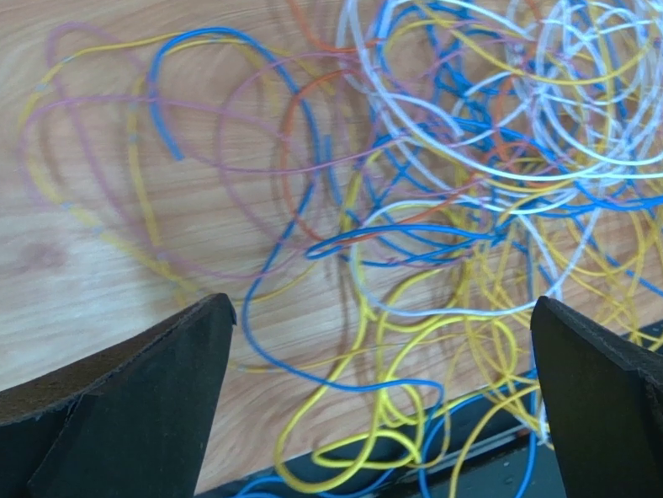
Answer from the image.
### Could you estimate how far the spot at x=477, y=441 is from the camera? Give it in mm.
282mm or so.

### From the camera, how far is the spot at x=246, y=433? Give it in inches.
Somewhere near 9.8in.

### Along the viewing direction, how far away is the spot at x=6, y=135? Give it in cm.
Somewhere near 21.9cm.

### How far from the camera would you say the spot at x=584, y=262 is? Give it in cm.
Roughly 28.7cm.

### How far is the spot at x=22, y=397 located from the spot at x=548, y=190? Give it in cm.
About 24.5cm apart.

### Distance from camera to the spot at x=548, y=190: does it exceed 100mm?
Yep

